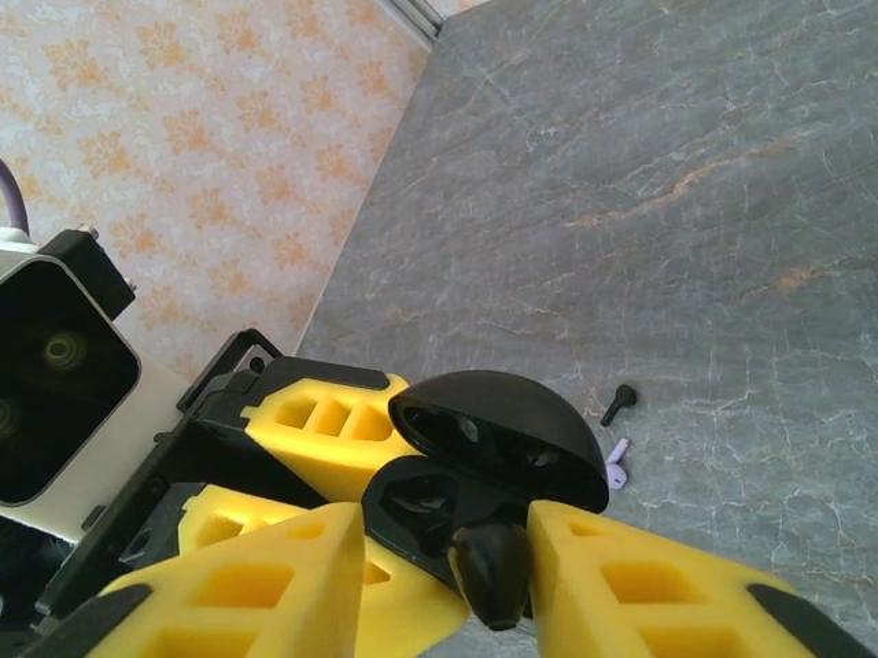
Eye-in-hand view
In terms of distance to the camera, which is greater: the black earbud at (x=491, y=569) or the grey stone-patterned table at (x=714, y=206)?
grey stone-patterned table

